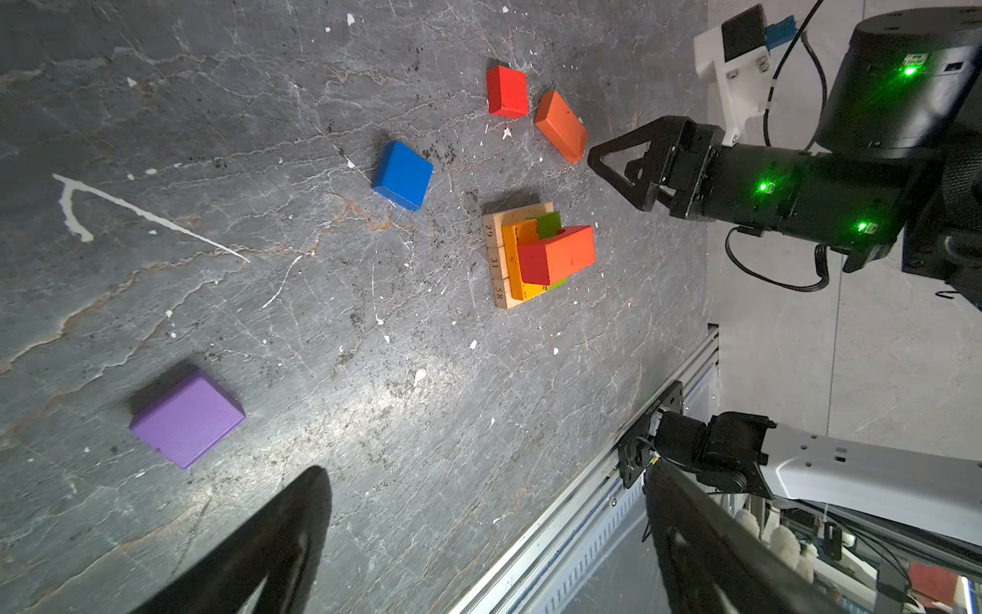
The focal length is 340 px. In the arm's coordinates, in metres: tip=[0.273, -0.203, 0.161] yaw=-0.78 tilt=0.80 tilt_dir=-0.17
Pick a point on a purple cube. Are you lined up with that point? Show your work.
Purple cube: pixel (196, 414)
Where the gripper would land if lowered vertically: (325, 372)
Error right in the picture ≈ -0.060 m
Error up in the picture ≈ -0.006 m
Picture right, in the arm's axes = (cos(yaw), sin(yaw)) = (cos(-0.78), sin(-0.78)) = (0.711, -0.703)
Picture up, in the arm's axes = (-sin(yaw), cos(yaw)) = (0.703, 0.711)
Move = error right × picture right + error up × picture up = -0.060 × (0.711, -0.703) + (-0.006) × (0.703, 0.711) = (-0.047, 0.038) m
New position = tip + move = (0.273, -0.203) + (-0.047, 0.038) = (0.226, -0.165) m
Length of the move = √((-0.047)² + 0.038²) = 0.060 m
Lined up (within 0.02 m)? 0.060 ≥ 0.02, so no
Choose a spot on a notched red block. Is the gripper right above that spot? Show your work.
Notched red block: pixel (550, 259)
Where the gripper would land if lowered vertically: (325, 372)
Error right in the picture ≈ 0.138 m
Error up in the picture ≈ 0.066 m
Picture right, in the arm's axes = (cos(yaw), sin(yaw)) = (cos(-0.78), sin(-0.78)) = (0.711, -0.703)
Picture up, in the arm's axes = (-sin(yaw), cos(yaw)) = (0.703, 0.711)
Move = error right × picture right + error up × picture up = 0.138 × (0.711, -0.703) + 0.066 × (0.703, 0.711) = (0.145, -0.050) m
New position = tip + move = (0.273, -0.203) + (0.145, -0.050) = (0.418, -0.253) m
Length of the move = √(0.145² + (-0.050)²) = 0.153 m
Lined up (within 0.02 m)? 0.153 ≥ 0.02, so no
